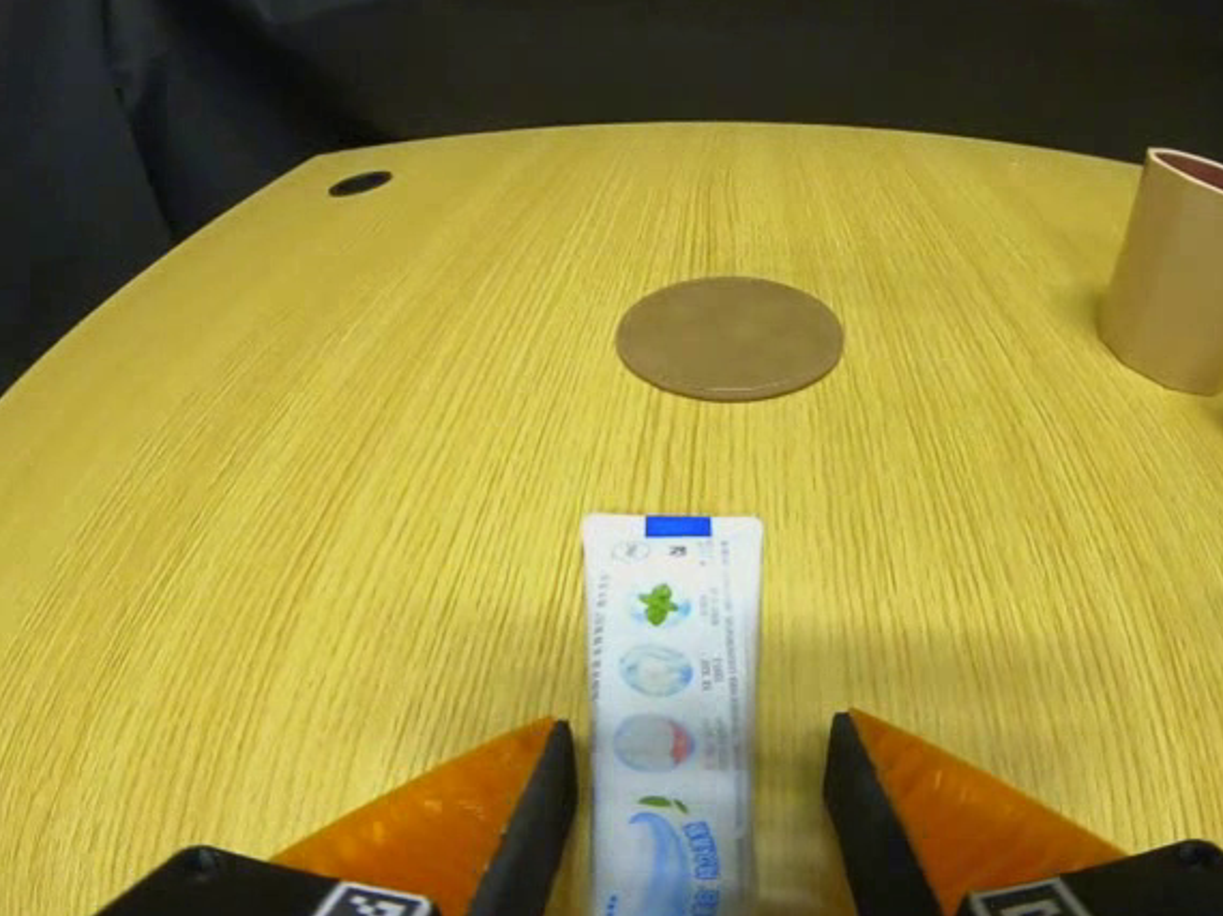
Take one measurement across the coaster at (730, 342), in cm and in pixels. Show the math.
Physical size: about 9.3 cm
Opposite edges: (614, 338), (844, 338)
Apparent size = 844 - 614 = 230 px
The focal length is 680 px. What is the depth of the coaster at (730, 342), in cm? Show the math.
Distance from the camera = focal length * physical size / apparent size = 680 * 9.3 / 230 = 27.5 cm
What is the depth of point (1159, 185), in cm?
20.3
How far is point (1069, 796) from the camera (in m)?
0.12
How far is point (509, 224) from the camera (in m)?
0.37
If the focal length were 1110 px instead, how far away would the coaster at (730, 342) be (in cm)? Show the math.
Distance from the camera = focal length * physical size / apparent size = 1110 * 9.3 / 230 = 44.9 cm
